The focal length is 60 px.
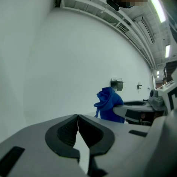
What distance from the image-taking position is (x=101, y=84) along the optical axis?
0.741 m

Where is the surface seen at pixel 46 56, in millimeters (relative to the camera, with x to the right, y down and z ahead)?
(-414, -334, 432)

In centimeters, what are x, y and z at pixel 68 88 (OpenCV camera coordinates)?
(-19.6, 0.5, 54.7)

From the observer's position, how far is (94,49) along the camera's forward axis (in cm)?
71.4

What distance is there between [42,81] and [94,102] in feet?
2.003

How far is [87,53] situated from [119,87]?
0.623 meters

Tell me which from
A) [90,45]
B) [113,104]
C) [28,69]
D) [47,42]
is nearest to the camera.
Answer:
[113,104]

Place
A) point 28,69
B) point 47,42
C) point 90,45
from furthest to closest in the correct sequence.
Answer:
point 90,45
point 47,42
point 28,69

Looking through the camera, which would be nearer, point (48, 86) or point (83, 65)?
point (48, 86)

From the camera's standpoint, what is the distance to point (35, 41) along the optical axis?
0.345 metres

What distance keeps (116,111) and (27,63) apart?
0.747 m

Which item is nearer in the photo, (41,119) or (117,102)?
(117,102)

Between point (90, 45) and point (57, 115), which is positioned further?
point (90, 45)

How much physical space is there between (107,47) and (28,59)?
3.718 ft

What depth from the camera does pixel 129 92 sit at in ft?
3.618

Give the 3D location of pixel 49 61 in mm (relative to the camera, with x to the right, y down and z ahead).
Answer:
(-376, -273, 453)

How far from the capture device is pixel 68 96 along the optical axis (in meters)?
0.542

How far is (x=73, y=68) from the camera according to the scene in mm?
570

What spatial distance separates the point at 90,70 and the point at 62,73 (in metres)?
0.331

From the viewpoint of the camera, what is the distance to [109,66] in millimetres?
828

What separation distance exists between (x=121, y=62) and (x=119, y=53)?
0.630 feet

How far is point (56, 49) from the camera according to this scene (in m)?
0.480

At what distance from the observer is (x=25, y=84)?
33.5cm
